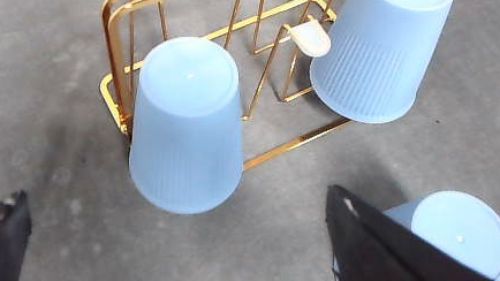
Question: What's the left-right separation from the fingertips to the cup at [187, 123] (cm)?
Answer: 0.3cm right.

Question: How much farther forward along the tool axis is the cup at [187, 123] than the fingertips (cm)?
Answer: 14.8cm.

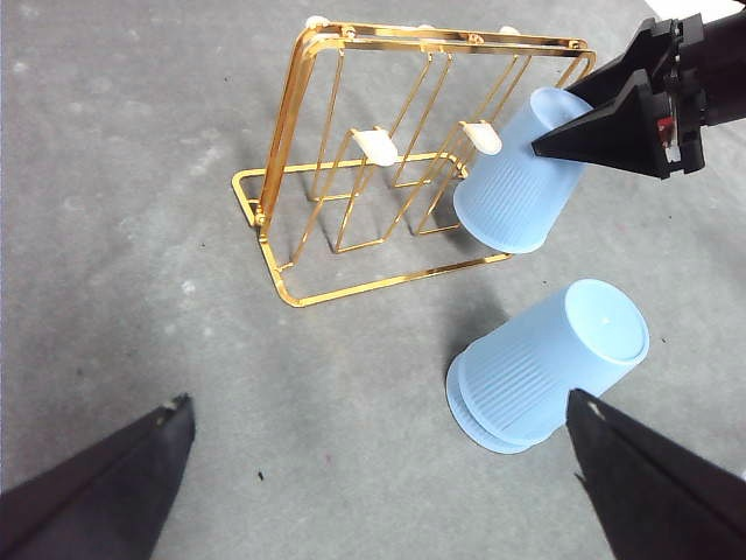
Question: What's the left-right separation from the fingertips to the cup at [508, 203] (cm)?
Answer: 9.3cm right.

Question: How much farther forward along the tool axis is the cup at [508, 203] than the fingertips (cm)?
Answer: 28.4cm.

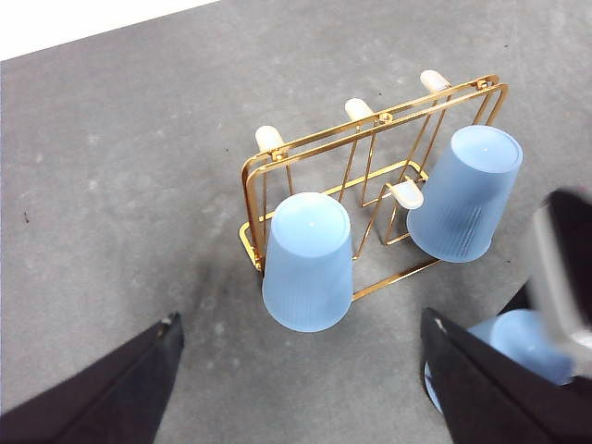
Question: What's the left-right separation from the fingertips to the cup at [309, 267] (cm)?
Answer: 0.3cm right.

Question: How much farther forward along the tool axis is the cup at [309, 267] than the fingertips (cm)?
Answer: 15.1cm.

